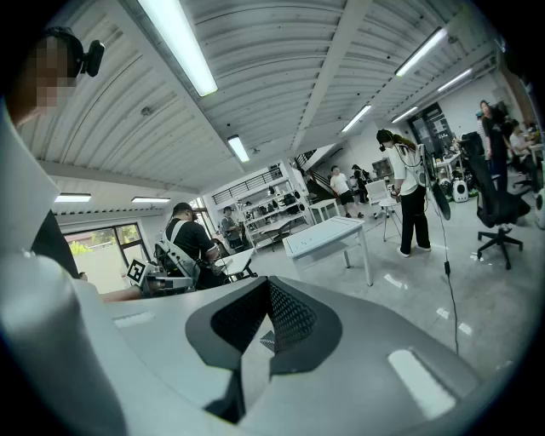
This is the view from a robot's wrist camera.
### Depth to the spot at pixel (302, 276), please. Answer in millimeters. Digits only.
1130

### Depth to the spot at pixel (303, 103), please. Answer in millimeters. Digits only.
2009

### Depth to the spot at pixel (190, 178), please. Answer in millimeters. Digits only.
3226

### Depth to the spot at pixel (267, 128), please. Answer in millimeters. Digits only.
2545

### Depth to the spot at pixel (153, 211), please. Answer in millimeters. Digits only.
3866

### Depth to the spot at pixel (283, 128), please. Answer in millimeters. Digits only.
2740

